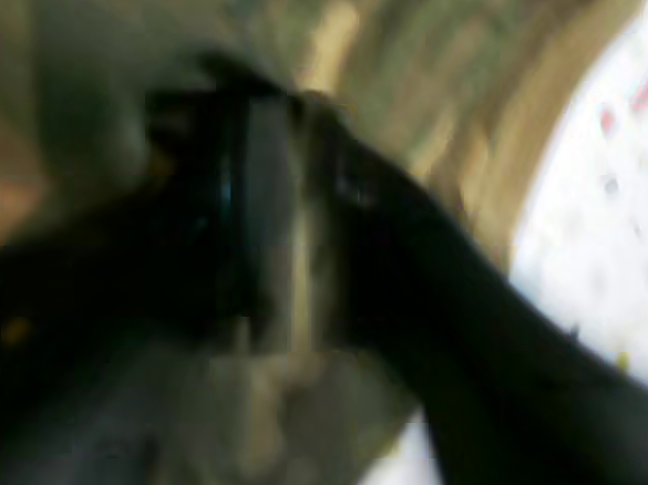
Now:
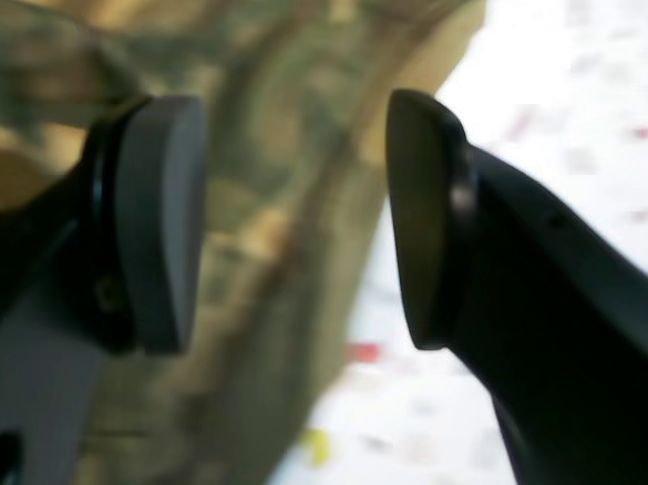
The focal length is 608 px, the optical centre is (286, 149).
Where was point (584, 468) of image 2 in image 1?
on the gripper
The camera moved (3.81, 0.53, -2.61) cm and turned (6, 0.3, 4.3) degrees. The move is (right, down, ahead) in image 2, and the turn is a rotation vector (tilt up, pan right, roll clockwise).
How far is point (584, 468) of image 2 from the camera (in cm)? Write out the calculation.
In image 1: it moves with the camera, so can't triangulate
Estimated depth: about 6.5 cm
